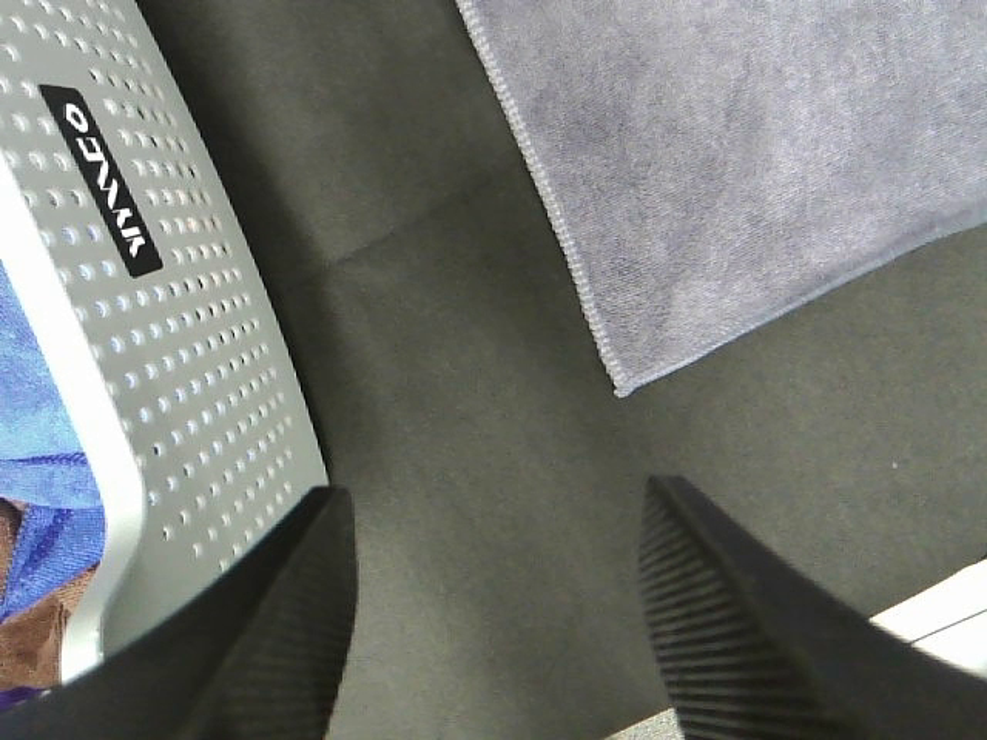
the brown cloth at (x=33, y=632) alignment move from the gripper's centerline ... 171 mm left, then 135 mm down
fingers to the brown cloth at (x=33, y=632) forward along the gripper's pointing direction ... 132 mm
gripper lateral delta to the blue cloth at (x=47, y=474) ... 173 mm left
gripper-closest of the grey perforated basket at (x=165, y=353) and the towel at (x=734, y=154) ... the grey perforated basket
